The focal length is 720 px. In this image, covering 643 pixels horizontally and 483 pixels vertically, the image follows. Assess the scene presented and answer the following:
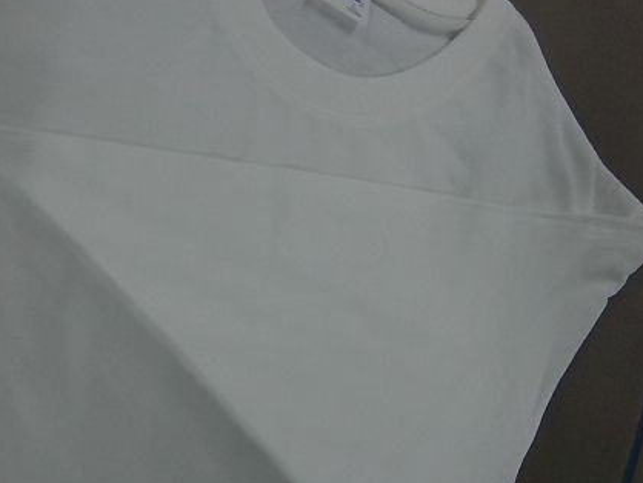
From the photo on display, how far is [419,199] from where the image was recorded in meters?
0.394

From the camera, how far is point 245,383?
34.1 centimetres

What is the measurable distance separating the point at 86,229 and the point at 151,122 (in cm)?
5.5

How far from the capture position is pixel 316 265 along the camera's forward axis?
36.1 centimetres

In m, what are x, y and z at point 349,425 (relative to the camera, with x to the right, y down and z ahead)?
(0.015, 0.096, 0.373)

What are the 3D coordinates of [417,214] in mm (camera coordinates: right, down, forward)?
(53, -15, 394)

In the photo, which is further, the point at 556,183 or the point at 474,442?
the point at 556,183

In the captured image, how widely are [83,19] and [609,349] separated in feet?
1.273

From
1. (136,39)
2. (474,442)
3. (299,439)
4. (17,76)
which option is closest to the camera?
(17,76)

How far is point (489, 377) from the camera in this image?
42.1 cm

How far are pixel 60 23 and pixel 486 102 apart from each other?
0.784 ft

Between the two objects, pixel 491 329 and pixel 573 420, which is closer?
pixel 491 329

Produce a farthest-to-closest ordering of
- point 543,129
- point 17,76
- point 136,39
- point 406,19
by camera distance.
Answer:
point 543,129 → point 406,19 → point 136,39 → point 17,76

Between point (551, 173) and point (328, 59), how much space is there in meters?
0.173

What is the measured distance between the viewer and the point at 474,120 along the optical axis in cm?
41.5

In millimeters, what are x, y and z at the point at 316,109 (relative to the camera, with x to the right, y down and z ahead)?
(-3, -66, 359)

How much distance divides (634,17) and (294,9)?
0.871ft

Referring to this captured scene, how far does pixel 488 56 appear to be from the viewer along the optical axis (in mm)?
419

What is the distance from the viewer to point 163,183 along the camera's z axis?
317mm

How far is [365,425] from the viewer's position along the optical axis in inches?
14.88

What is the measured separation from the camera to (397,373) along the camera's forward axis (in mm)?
388

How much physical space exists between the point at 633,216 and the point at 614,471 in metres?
0.179

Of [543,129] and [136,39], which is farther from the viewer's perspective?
[543,129]
